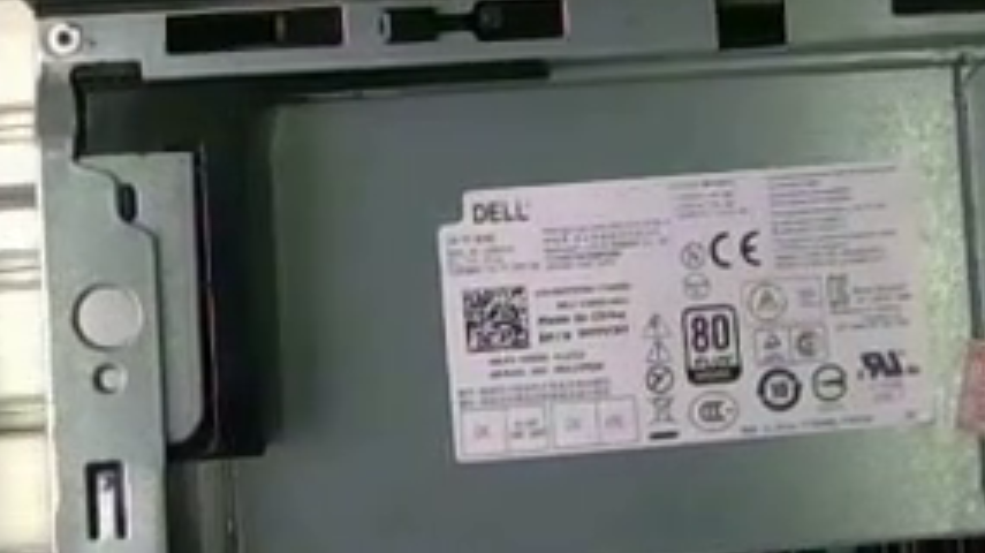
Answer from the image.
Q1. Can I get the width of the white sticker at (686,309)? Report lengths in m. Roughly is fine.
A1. 0.04 m

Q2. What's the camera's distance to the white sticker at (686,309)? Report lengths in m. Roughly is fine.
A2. 0.22 m

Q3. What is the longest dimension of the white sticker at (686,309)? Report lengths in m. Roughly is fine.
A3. 0.08 m

